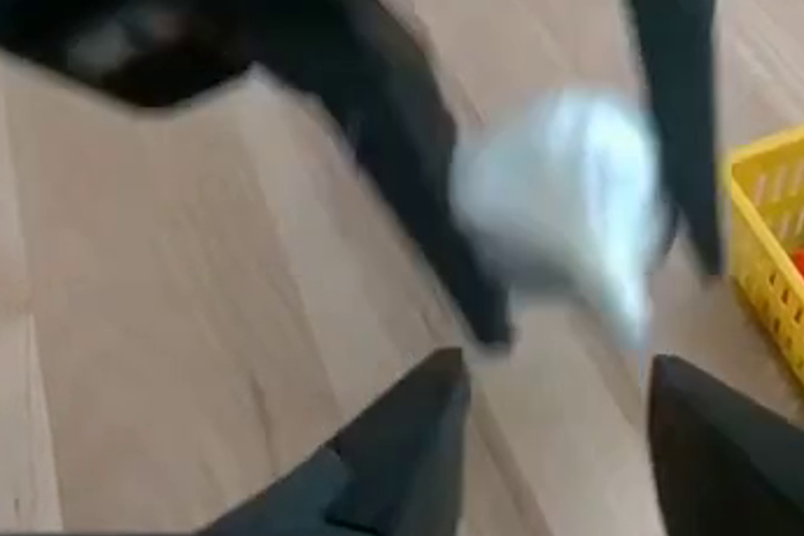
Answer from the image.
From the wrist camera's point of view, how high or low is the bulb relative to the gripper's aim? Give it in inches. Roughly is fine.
Approximately 1 inch up.
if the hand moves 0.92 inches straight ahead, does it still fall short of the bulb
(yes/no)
No
